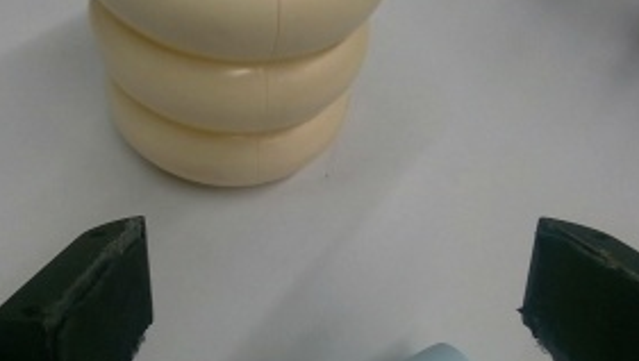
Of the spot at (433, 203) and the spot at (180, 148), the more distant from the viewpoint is the spot at (433, 203).
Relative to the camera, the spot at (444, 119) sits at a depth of 256 mm.
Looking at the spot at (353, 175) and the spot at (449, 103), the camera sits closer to the spot at (353, 175).
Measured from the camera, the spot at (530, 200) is 236 mm away.
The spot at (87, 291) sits 71 mm from the camera.
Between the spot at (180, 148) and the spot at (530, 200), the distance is 161 mm.
